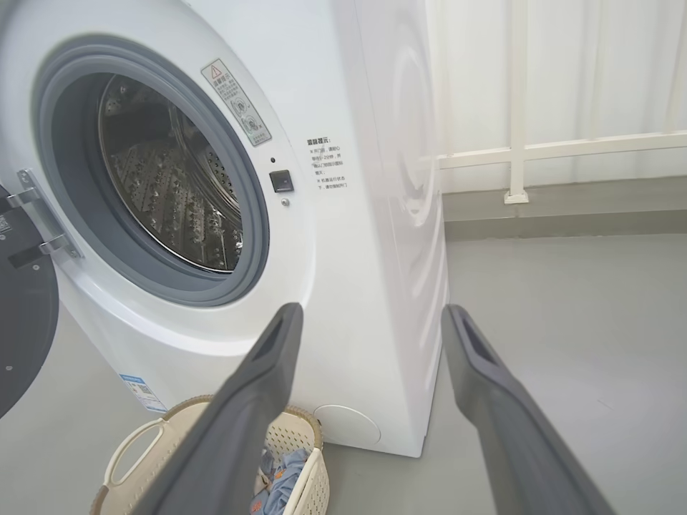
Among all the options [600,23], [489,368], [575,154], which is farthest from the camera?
[575,154]

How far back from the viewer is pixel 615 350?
63.4 cm

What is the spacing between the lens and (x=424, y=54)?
1.822ft

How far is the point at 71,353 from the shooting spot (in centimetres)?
108.8

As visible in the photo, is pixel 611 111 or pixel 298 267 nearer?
pixel 298 267

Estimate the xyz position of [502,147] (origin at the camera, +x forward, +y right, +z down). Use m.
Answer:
(1.158, 0.522, -0.361)

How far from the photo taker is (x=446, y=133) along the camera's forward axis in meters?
1.200

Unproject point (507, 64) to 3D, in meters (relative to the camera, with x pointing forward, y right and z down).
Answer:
(1.054, 0.484, -0.575)

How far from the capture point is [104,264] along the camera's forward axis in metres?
0.557

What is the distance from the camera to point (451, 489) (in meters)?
0.489

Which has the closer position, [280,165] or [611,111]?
[280,165]

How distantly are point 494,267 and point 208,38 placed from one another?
0.878 m

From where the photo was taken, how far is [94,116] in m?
0.504

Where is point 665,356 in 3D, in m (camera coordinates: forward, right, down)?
(0.593, 0.594, 0.181)

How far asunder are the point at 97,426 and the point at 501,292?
1.011m

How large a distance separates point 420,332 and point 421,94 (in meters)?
0.370

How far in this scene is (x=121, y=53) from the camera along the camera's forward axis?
363 millimetres

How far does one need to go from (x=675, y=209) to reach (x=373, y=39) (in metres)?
1.040

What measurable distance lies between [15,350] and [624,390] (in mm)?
965

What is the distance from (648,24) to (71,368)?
1837mm

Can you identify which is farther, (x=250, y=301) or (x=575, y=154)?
(x=575, y=154)

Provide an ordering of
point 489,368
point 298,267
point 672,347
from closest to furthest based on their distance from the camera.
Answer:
point 489,368 → point 298,267 → point 672,347

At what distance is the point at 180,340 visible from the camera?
574 mm
